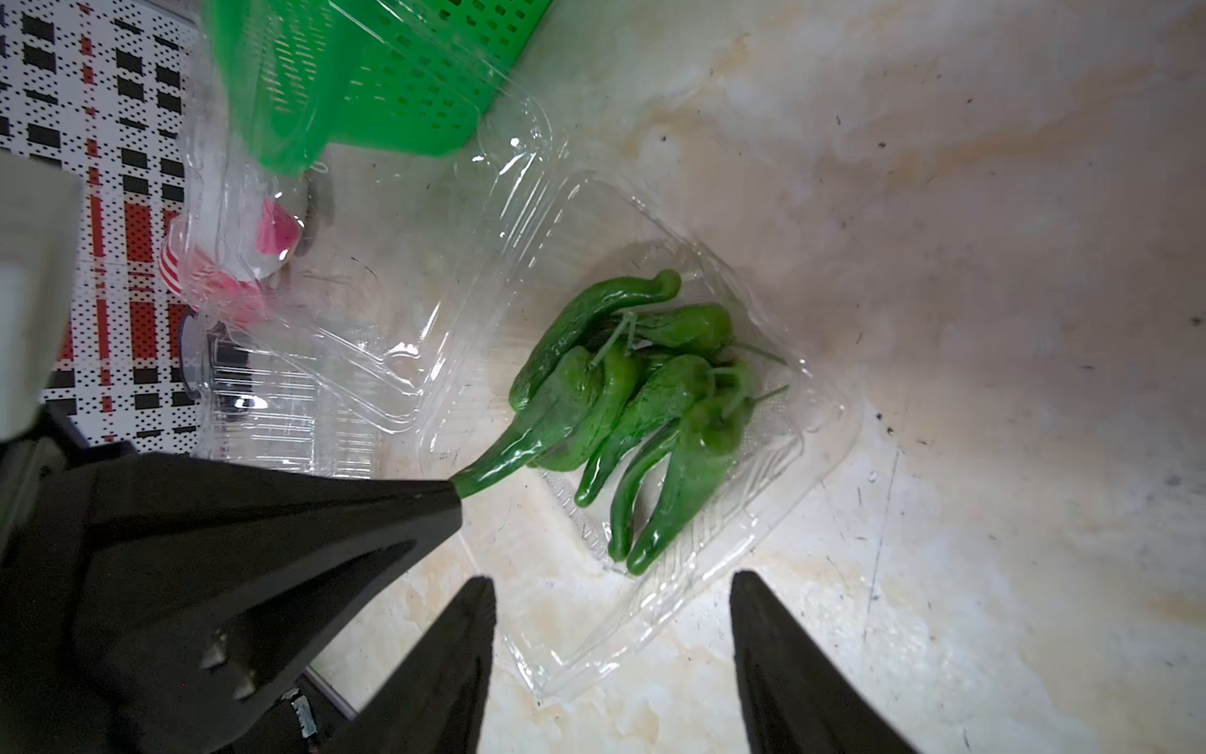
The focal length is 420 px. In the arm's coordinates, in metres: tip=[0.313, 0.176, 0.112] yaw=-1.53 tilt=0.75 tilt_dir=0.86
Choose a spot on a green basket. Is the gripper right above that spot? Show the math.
Green basket: pixel (370, 74)
Spot straight below the gripper: (744, 504)
Offset right in the image ≈ -0.138 m
Offset up in the image ≈ 0.176 m
Image right, in the arm's axes = (cos(yaw), sin(yaw)) = (cos(-1.53), sin(-1.53)) = (0.041, -0.999)
Image up, in the arm's axes = (-sin(yaw), cos(yaw)) = (0.999, 0.041)
Move = offset right * image right + offset up * image up = -0.138 * (0.041, -0.999) + 0.176 * (0.999, 0.041) = (0.170, 0.145) m
Target = tip + move = (0.313, 0.176) + (0.170, 0.145) = (0.483, 0.321) m
Length of the move = sqrt(0.170^2 + 0.145^2) = 0.223 m
Lined up (within 0.02 m)? 0.223 >= 0.02, so no
